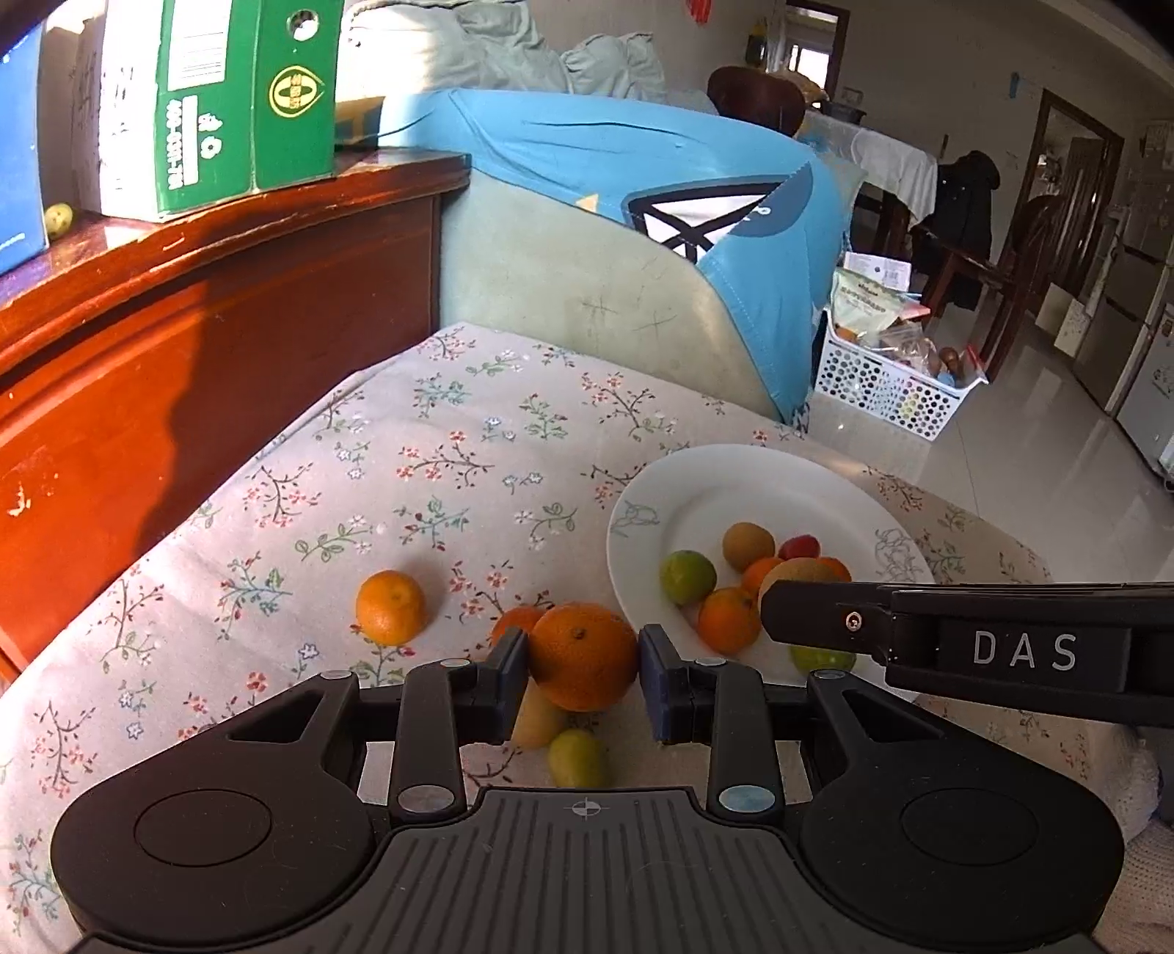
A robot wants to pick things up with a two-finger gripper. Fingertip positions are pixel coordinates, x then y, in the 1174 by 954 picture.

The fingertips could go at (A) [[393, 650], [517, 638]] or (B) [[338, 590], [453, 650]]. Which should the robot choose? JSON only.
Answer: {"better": "B", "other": "finger_hits_object"}

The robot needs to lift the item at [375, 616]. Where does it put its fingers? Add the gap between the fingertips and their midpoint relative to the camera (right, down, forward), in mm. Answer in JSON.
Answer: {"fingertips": [[338, 631], [448, 605]], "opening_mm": 55, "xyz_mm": [-92, 52, 243]}

